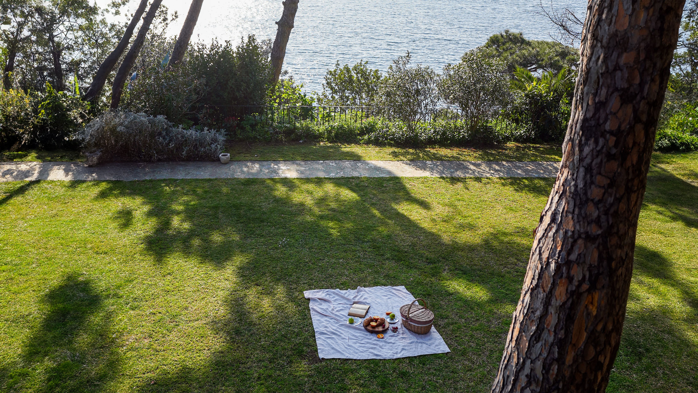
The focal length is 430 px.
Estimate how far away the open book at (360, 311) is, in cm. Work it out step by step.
Edge pixels: (350, 309), (367, 312)
True size ~ 18.3 cm
Apparent size = sqrt((367 - 350)**2 + (312 - 309)**2) = 17 px
Distance from the camera = focal length * true size / apparent size = 430 * 18.3 / 17 = 462.9 cm
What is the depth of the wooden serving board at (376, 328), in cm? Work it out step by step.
Edge pixels: (363, 326), (389, 324)
True size ~ 26.2 cm
Apparent size = sqrt((389 - 363)**2 + (326 - 324)**2) = 26 px
Distance from the camera = focal length * true size / apparent size = 430 * 26.2 / 26 = 433.3 cm
